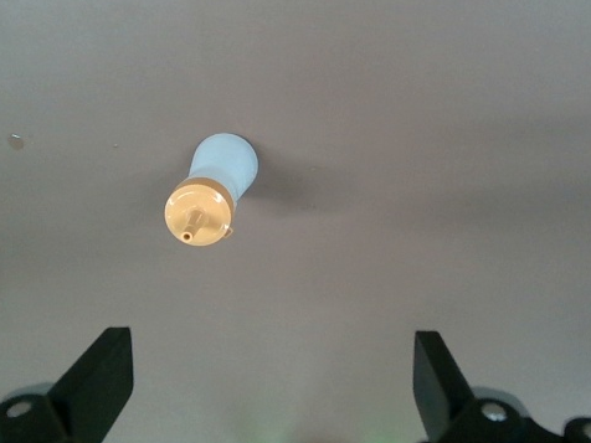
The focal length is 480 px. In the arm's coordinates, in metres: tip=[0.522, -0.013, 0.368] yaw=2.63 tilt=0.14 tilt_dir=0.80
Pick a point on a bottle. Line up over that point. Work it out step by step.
Bottle: at (210, 192)
Where the gripper would land: (307, 136)
Error right in the image: about -0.071 m
Error up in the image: about -0.013 m
Image right, in the arm's axes = (cos(yaw), sin(yaw)) = (cos(2.63), sin(2.63)) = (-0.872, 0.490)
Image up, in the arm's axes = (-sin(yaw), cos(yaw)) = (-0.490, -0.872)
Move = error right * image right + error up * image up = -0.071 * (-0.872, 0.490) + (-0.013) * (-0.490, -0.872) = (0.068, -0.023) m
Goal = tip + move = (0.522, -0.013) + (0.068, -0.023) = (0.590, -0.036) m
Length of the move = sqrt(0.068^2 + (-0.023)^2) = 0.072 m
Lined up before the move (within 0.02 m)? 0.072 >= 0.02, so no
